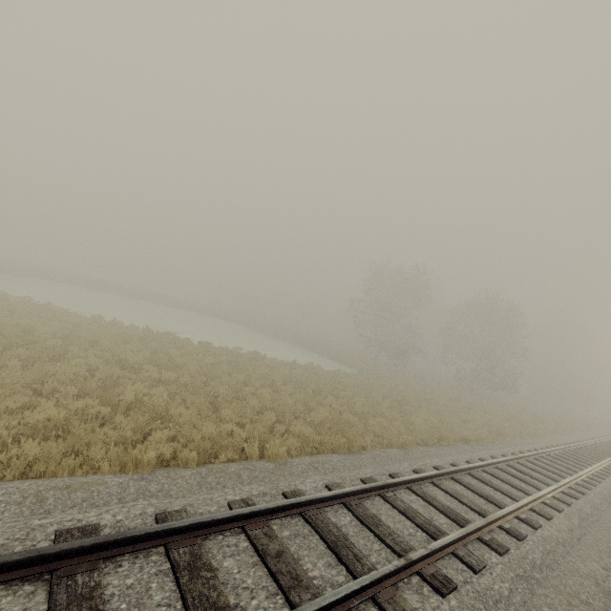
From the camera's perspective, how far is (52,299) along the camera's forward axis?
23969 millimetres

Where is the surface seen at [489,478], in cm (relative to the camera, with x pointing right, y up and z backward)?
(554, -522, -920)

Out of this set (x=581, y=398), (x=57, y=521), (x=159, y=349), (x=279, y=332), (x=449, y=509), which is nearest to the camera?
(x=57, y=521)

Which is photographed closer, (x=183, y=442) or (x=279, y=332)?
(x=183, y=442)

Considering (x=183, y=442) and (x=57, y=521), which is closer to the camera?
(x=57, y=521)

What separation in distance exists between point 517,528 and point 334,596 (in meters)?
5.63

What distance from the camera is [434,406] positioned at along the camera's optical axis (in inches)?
811

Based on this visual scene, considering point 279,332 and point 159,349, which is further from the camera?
point 279,332

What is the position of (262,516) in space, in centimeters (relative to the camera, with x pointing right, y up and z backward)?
(-66, -321, -464)

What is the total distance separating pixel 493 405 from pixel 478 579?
93.9ft

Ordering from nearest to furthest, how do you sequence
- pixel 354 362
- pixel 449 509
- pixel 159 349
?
pixel 449 509, pixel 159 349, pixel 354 362

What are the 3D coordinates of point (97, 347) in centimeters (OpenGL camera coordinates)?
(-828, -169, -1218)

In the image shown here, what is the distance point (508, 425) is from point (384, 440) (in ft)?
49.1

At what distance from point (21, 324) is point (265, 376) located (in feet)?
33.9

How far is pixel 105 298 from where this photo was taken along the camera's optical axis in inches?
1292

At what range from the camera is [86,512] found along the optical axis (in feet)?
13.2

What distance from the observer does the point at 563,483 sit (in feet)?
32.8

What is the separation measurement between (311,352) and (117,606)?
108ft

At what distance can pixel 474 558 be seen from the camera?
5.12m

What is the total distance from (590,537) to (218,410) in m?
10.4

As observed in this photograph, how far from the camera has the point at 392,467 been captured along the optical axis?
8133 mm
